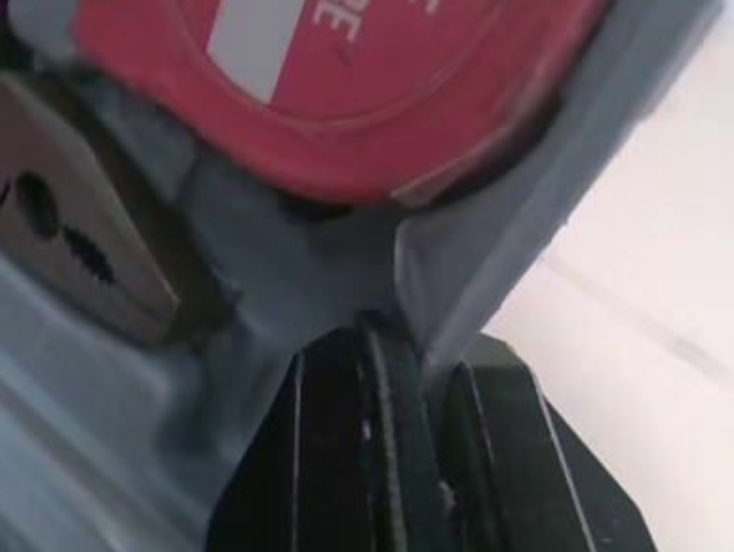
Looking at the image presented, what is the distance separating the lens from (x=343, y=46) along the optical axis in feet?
0.250

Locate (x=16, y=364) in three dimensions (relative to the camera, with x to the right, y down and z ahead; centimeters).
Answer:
(-5.5, 1.4, 11.4)

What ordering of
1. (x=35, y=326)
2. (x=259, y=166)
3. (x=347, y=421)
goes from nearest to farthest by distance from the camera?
(x=347, y=421) < (x=259, y=166) < (x=35, y=326)

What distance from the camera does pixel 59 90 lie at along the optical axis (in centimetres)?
10.8

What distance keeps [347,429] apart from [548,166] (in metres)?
0.030

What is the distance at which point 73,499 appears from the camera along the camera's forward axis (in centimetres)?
10.4

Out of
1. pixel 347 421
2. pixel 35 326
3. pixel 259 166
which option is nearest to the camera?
pixel 347 421

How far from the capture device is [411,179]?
0.077 meters

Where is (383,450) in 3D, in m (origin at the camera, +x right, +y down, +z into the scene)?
(0.001, 0.015, 0.064)

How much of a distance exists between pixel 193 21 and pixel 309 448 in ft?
0.171

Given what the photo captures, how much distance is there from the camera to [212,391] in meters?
0.107

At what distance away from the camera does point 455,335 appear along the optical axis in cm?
7.5

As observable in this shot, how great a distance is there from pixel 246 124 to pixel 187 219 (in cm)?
2.9

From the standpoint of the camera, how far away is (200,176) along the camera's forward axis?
4.28 inches

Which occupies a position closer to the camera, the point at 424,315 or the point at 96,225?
the point at 424,315

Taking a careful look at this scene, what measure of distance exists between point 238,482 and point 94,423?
0.056m

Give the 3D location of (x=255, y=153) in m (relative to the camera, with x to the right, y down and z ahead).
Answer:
(-0.013, -0.014, 0.086)

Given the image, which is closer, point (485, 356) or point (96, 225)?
point (485, 356)

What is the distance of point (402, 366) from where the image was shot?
73mm

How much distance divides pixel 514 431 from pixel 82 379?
7.1 cm

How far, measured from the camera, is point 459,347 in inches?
2.97
